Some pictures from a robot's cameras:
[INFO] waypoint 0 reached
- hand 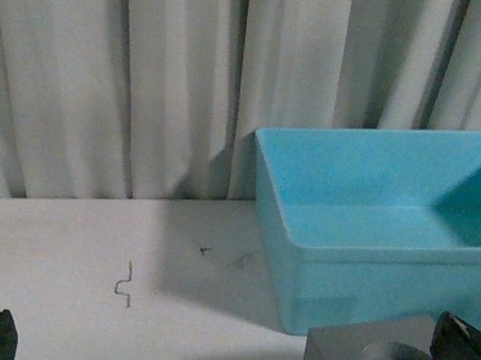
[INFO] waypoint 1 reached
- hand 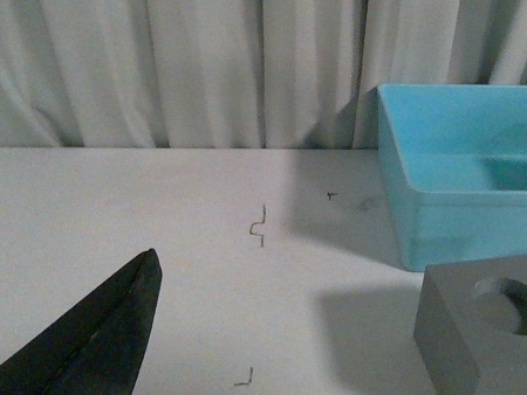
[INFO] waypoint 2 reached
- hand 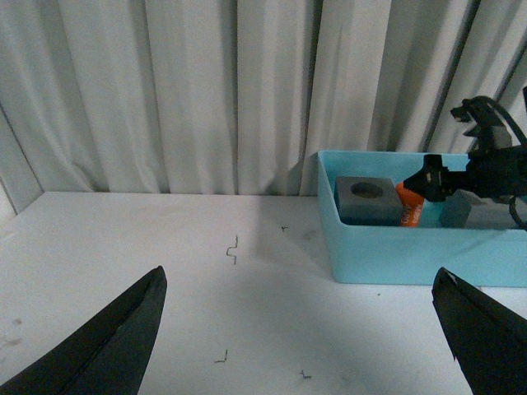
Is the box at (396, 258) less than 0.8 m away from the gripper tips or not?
yes
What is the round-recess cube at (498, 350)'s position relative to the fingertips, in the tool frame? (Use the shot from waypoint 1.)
0.115 m to the right, 0.178 m down and 0.112 m forward in the hand's frame.
